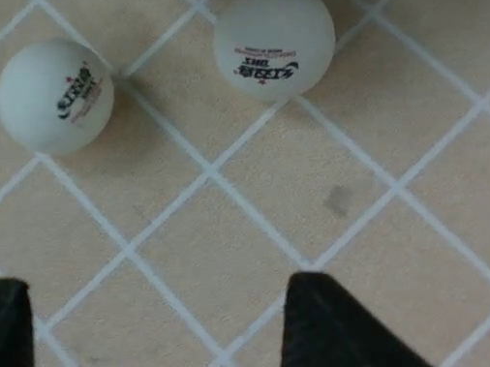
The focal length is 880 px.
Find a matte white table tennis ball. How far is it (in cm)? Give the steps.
Pixel: (53, 92)
Edge pixels: (3, 70), (107, 122)
Apparent size = √((107 − 3)² + (122 − 70)²) = 116 px
True size ≈ 3.9 cm
Depth = focal length × true size ÷ apparent size = 880 × 3.9 ÷ 116 = 29.6 cm
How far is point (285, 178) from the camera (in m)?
0.300
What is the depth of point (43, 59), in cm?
29.0
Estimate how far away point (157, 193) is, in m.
0.307
